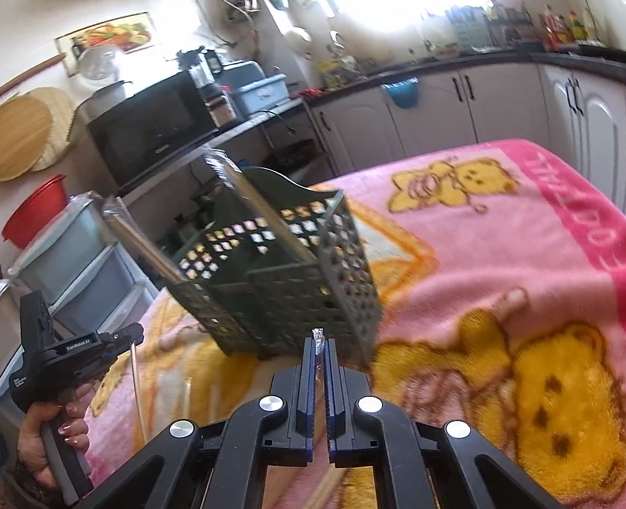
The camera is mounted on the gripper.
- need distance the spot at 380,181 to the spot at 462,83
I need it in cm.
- It's about 102.6 cm.
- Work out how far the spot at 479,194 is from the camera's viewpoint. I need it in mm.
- The spot at 479,194 sits about 343 mm away.
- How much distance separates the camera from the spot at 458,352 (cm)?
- Approximately 18.5 cm.
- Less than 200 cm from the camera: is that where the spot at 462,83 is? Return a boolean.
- True
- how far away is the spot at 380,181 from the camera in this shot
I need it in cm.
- Roughly 50.9 cm from the viewpoint.
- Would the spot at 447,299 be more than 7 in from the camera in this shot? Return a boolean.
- True
